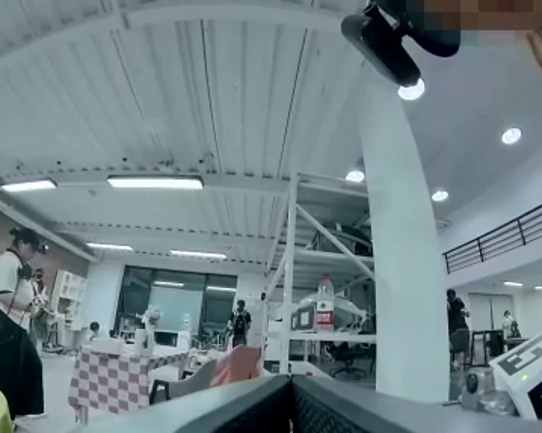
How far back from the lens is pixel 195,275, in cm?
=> 494.3 centimetres.
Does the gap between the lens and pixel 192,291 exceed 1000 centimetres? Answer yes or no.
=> No.
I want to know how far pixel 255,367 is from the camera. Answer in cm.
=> 239.3 centimetres.
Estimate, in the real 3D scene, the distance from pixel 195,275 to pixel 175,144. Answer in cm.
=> 327.9 centimetres.
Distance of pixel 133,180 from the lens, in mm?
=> 2509 millimetres.
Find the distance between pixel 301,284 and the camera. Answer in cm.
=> 187.4 centimetres.
